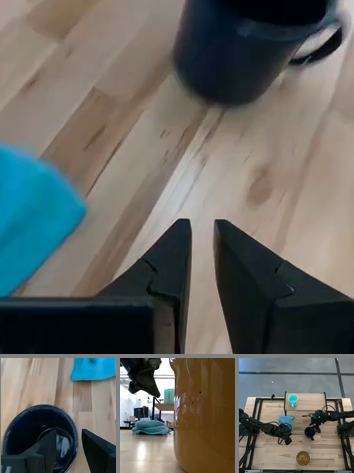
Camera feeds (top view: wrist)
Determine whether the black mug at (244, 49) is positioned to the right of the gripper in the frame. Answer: Yes.
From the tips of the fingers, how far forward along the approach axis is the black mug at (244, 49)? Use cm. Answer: About 12.5 cm.
